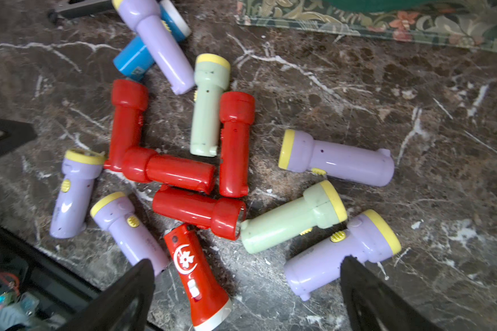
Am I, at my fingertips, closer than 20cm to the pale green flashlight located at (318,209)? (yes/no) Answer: yes
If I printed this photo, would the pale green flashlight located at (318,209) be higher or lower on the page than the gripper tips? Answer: In the photo, the pale green flashlight located at (318,209) appears higher than the gripper tips.
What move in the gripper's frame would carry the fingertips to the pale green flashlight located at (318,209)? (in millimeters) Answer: Move the gripper 76mm right, 48mm down and 98mm forward.
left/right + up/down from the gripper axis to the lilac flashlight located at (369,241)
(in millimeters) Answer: To center the lilac flashlight located at (369,241) on the tool axis, the gripper moves 124mm right and 68mm down.
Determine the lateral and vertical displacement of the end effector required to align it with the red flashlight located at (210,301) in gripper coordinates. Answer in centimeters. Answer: Aligning the claw with the red flashlight located at (210,301) in gripper coordinates takes 4.3cm left and 14.9cm down.
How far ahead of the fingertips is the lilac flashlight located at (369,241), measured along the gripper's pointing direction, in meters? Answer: 0.077m or so.
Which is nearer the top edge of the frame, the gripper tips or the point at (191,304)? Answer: The gripper tips are nearer the top of the frame than the point at (191,304).
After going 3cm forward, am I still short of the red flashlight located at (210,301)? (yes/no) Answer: yes
